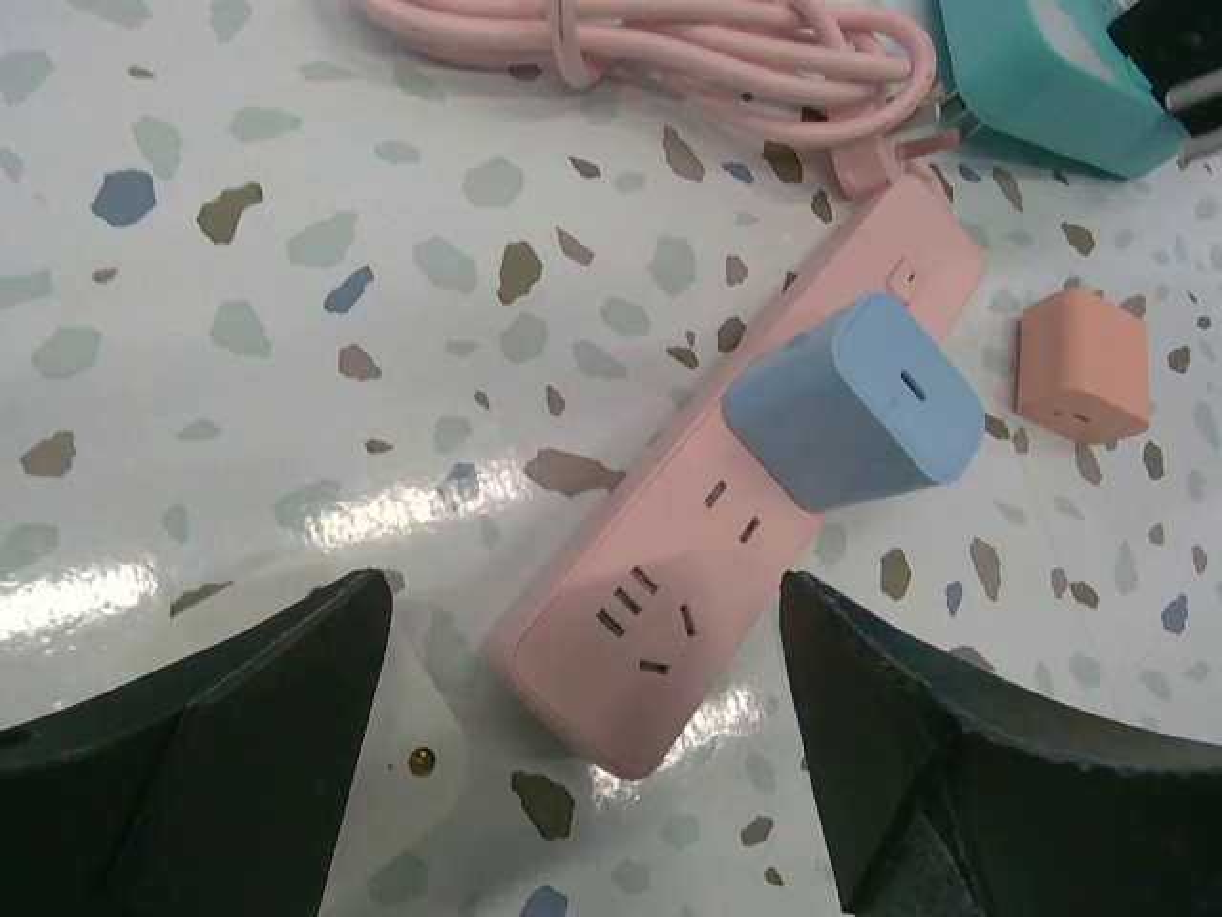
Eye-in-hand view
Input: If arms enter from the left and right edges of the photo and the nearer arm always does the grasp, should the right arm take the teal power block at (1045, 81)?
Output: yes
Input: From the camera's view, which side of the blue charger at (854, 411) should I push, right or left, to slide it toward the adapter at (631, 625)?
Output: right
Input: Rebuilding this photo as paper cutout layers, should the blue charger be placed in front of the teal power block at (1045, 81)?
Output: yes
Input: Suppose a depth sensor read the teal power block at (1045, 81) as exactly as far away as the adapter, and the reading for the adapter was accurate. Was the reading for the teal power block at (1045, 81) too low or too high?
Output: too low
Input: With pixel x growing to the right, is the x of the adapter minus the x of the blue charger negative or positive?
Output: negative
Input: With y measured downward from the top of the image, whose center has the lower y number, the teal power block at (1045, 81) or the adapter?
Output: the teal power block
